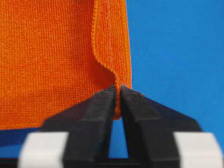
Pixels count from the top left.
> Pick the nearer of the surface at column 203, row 36 and the towel seen at column 52, row 63.
[1] the towel seen at column 52, row 63
[2] the surface at column 203, row 36
1
> Report the depth value at the surface at column 151, row 58.
[1] 15.4 inches
[2] 7.9 inches
2
> Camera distance of the surface at column 76, row 28?
[1] 1.2 inches
[2] 2.2 inches
[3] 4.0 inches
[4] 7.3 inches
4
> How far off is the surface at column 54, row 109 from whoever took this picture?
[1] 3.3 inches
[2] 15.0 inches
[3] 7.0 inches
[4] 1.5 inches
3
> What distance is the surface at column 207, row 114 from the camera at?
[1] 3.9 inches
[2] 8.0 inches
[3] 1.0 inches
[4] 1.9 inches
2
> Depth of the surface at column 157, row 81 from the viewer?
[1] 4.5 inches
[2] 13.4 inches
[3] 7.8 inches
3
> Find the distance between the surface at column 24, row 89 and the camera.
[1] 7.0 inches
[2] 3.2 inches
[3] 10.3 inches
[4] 4.8 inches
1
> Now find how far the surface at column 151, row 58 is from the towel seen at column 52, row 63.
[1] 3.4 inches
[2] 2.1 inches
[3] 1.3 inches
[4] 0.8 inches
1
